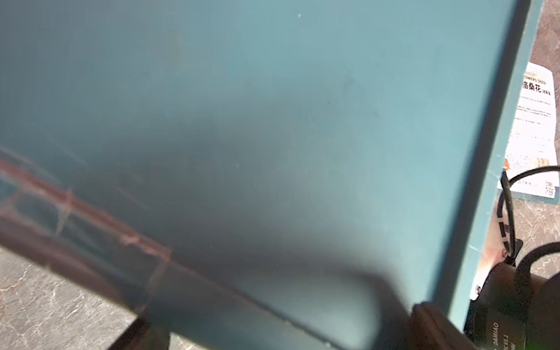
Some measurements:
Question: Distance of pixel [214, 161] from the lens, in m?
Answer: 0.09m

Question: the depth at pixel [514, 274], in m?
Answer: 0.23m

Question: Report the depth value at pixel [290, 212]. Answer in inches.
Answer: 4in

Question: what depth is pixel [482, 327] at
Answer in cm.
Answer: 23cm

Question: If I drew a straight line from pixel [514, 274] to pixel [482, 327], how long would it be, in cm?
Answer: 4cm

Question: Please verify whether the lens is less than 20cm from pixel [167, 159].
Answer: yes

